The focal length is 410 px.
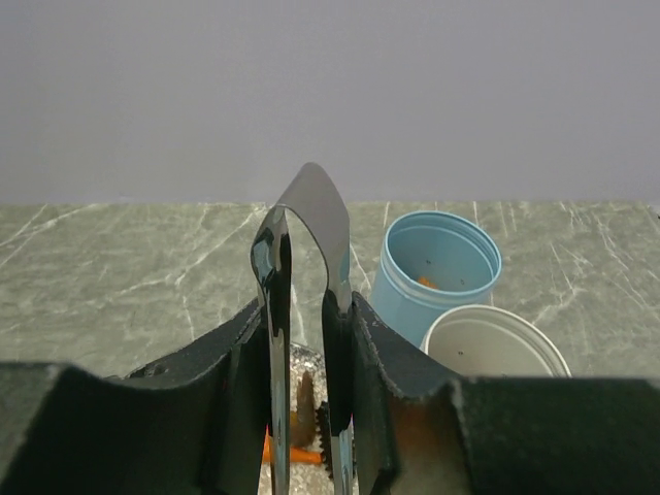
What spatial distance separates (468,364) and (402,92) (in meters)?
0.357

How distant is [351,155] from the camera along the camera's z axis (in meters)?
0.592

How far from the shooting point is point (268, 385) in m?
0.127

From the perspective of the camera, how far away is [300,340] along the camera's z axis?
457 millimetres

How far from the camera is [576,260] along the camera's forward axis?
595mm

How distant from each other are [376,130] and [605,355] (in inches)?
16.00

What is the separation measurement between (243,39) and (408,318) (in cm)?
36.7

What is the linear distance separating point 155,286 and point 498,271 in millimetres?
388

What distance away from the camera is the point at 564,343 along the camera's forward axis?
0.485 meters

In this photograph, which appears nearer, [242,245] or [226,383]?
[226,383]

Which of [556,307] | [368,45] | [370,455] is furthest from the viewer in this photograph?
[556,307]

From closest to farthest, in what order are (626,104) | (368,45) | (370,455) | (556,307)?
(370,455) → (368,45) → (556,307) → (626,104)

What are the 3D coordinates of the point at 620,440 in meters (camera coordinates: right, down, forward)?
(0.022, 0.015, 0.031)

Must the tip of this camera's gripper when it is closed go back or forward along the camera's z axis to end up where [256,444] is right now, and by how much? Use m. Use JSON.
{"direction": "back", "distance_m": 0.037}

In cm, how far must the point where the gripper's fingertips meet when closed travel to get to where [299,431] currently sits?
25.7

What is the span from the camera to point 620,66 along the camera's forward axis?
0.538 metres

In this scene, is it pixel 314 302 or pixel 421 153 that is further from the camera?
pixel 421 153

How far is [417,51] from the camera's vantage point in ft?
1.631

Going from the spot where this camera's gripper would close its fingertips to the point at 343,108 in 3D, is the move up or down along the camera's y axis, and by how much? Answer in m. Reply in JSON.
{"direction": "up", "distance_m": 0.207}

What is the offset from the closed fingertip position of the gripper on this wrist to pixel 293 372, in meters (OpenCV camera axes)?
(-0.030, 0.109, 0.267)

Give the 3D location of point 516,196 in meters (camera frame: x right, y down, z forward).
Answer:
(0.319, -0.091, 0.683)

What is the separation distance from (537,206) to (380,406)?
714 millimetres

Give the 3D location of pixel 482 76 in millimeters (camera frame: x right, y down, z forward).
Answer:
(202, -229, 528)

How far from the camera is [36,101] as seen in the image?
0.492m

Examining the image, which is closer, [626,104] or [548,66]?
[548,66]

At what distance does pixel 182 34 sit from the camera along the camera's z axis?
45.7 centimetres

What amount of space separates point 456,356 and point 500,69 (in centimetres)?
38.8
